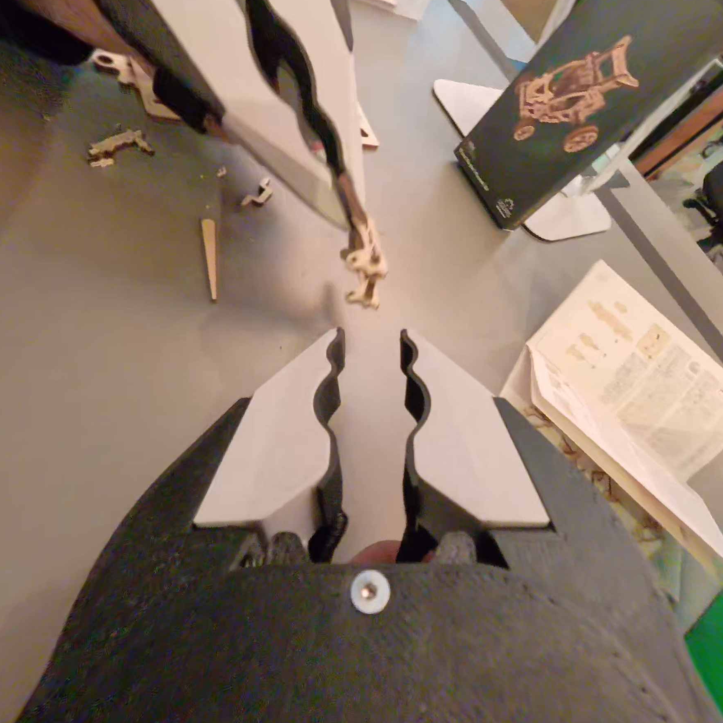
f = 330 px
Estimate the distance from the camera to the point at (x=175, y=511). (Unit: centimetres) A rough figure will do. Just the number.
7
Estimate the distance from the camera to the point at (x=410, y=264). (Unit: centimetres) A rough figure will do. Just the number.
24
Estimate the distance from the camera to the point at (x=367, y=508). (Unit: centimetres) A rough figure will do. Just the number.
16
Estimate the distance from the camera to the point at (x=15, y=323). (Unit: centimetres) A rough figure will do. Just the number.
14
